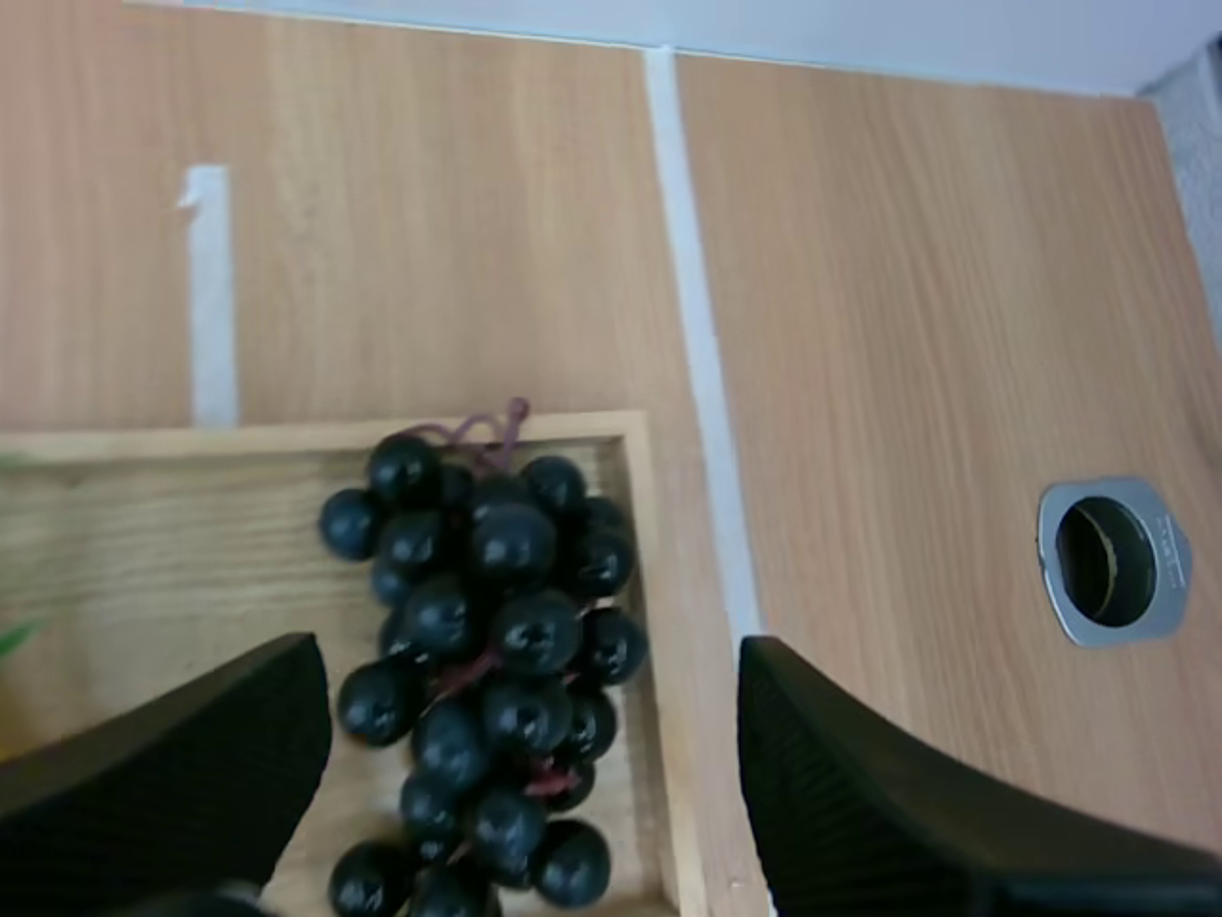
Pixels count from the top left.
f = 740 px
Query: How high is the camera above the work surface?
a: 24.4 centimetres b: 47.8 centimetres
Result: a
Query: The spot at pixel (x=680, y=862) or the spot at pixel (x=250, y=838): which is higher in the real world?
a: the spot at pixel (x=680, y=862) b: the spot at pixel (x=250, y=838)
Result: b
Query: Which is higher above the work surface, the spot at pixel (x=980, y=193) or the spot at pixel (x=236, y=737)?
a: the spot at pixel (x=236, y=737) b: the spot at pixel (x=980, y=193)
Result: a
